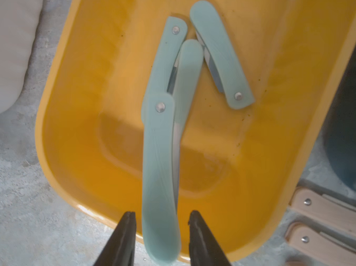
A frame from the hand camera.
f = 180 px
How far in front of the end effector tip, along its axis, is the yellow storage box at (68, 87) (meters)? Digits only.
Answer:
0.070
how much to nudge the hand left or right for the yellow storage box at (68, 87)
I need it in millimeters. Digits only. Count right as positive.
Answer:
-74
